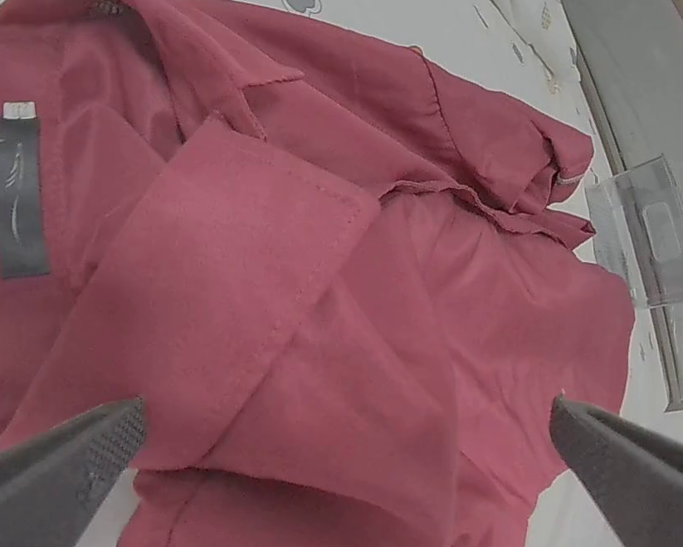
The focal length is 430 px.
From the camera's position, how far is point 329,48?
19.8 centimetres

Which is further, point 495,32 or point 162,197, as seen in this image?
point 495,32

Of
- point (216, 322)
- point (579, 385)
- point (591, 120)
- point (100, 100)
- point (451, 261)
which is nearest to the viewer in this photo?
point (216, 322)

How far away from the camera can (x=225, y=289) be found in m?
0.106

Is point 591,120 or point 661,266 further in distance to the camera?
point 591,120

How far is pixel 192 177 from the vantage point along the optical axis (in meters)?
0.114

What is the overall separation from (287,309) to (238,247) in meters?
0.020

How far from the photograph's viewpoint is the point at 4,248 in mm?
116

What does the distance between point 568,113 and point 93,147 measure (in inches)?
34.12

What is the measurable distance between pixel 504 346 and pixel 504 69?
42.2 centimetres

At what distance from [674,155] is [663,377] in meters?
0.554

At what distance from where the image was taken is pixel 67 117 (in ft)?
0.429

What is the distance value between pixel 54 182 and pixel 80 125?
0.022 m

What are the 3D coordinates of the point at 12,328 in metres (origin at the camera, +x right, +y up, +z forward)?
(-0.101, -0.021, 0.115)

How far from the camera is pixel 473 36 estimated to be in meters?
0.470

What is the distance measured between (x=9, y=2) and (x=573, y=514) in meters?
0.565

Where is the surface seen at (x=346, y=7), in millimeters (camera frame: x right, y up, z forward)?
(4, 200, 287)

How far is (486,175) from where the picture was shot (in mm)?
303

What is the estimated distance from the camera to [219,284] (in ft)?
0.347

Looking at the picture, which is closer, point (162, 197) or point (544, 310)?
point (162, 197)

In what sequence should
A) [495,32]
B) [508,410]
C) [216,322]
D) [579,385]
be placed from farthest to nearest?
[495,32]
[579,385]
[508,410]
[216,322]

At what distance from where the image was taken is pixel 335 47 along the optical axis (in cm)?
20.1

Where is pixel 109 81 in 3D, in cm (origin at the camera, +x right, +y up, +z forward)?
(-8.6, 6.7, 13.5)
